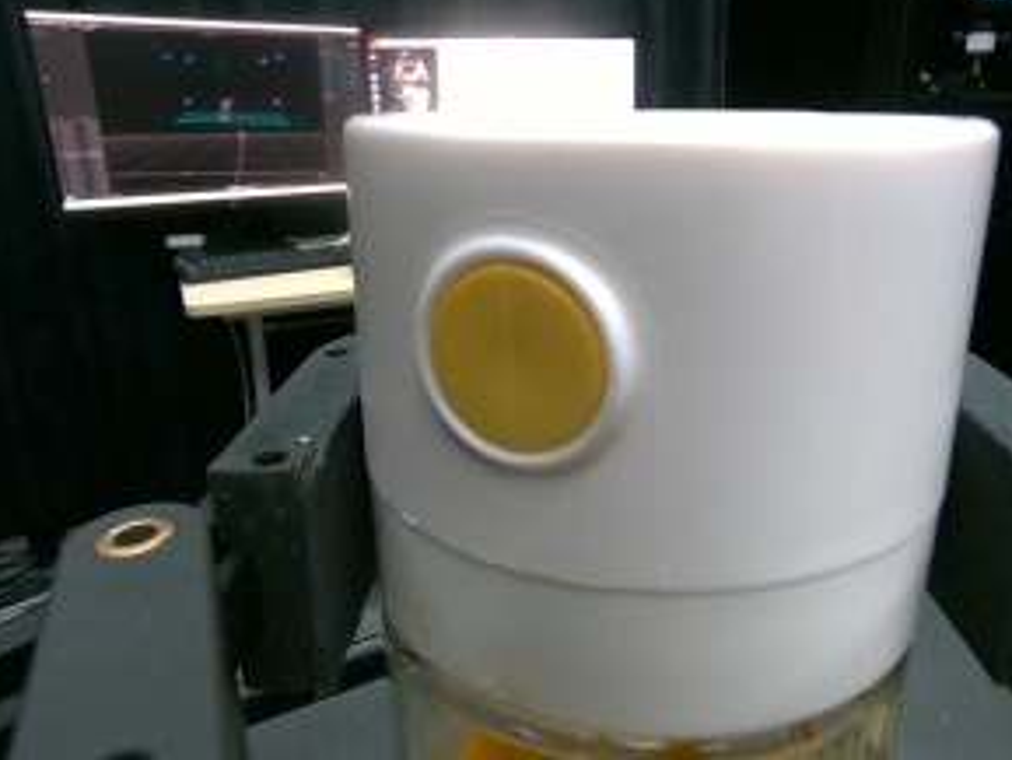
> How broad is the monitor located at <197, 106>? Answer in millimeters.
347 millimeters.
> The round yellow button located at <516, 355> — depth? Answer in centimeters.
5.9 centimeters.
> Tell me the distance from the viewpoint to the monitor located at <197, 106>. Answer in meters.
1.461 meters.
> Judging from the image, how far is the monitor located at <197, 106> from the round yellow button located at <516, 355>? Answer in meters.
1.628 meters.
